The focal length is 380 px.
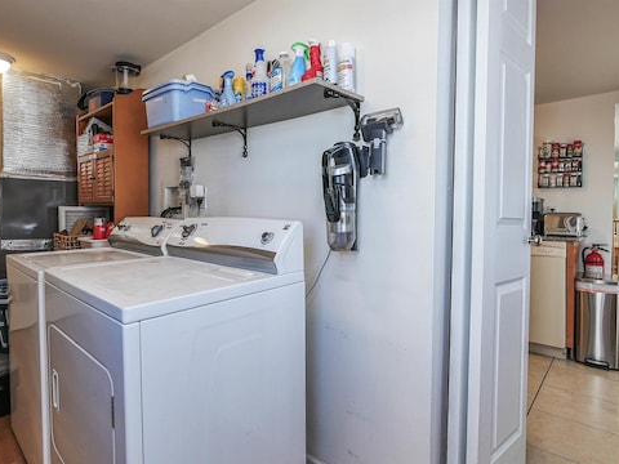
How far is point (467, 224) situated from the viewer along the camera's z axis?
1392mm

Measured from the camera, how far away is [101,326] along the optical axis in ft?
3.17

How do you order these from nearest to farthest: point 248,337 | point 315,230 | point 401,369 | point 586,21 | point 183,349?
point 183,349 → point 248,337 → point 401,369 → point 315,230 → point 586,21

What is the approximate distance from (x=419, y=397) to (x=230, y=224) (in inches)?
38.2

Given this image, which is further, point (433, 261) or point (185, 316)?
point (433, 261)

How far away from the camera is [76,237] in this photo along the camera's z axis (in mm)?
2600

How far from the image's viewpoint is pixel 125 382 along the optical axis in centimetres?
87

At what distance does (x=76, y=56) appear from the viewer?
8.39ft

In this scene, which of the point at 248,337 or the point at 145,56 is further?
the point at 145,56

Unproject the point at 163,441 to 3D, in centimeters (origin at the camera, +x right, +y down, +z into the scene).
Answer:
(-38, 54, 95)

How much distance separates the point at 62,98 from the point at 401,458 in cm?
340

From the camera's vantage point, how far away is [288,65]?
1.69 meters

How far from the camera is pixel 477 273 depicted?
53.3 inches

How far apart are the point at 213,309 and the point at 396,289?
714 mm

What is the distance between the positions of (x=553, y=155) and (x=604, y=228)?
2.65ft

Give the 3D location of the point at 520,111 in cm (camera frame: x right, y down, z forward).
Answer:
(81, -47, 157)

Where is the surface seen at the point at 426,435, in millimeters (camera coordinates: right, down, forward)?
(404, 717, 1396)

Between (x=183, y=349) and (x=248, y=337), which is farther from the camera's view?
(x=248, y=337)

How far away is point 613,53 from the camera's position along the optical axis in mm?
2875

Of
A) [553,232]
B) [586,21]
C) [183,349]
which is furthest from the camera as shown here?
[553,232]

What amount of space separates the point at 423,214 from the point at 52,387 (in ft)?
4.86

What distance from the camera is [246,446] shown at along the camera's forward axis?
1.19 meters

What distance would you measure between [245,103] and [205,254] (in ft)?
2.16
